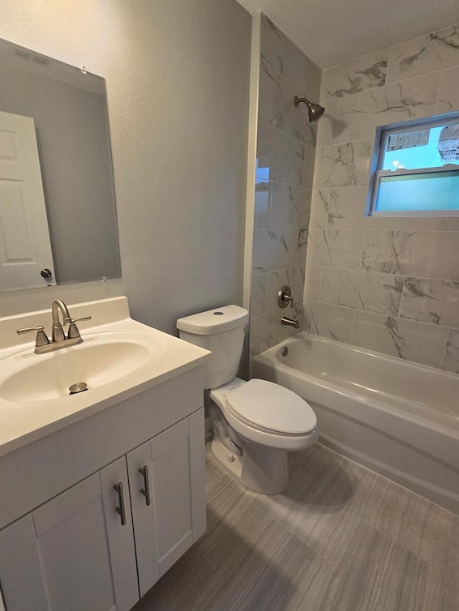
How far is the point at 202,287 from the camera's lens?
1544 millimetres

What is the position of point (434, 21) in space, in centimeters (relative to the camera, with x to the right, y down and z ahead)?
(107, -149, 145)

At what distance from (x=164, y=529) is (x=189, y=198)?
1.31 meters

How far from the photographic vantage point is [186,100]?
1.26 m

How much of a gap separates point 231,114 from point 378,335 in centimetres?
169

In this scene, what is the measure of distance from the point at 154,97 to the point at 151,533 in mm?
1573

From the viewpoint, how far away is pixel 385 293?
1926 mm

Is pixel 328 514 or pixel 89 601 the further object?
pixel 328 514

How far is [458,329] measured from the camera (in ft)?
5.59

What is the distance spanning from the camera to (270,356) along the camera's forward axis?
1.95 m

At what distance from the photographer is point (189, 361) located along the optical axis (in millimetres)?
845

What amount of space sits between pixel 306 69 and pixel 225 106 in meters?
0.79

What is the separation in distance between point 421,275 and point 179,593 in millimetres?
1987

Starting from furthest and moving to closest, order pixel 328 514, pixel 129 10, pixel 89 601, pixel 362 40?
1. pixel 362 40
2. pixel 328 514
3. pixel 129 10
4. pixel 89 601

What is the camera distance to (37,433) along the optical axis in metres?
0.56

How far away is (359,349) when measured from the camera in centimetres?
209

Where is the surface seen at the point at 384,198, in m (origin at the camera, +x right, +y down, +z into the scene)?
(1.06, -0.73, 1.92)

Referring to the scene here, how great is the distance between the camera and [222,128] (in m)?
1.44

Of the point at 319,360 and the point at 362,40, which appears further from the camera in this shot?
the point at 319,360

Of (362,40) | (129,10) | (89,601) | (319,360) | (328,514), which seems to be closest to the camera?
(89,601)

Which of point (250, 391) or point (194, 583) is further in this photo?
point (250, 391)

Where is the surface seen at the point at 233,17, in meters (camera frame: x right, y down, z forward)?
(0.02, -1.43, 1.36)

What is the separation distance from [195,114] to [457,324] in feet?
6.14
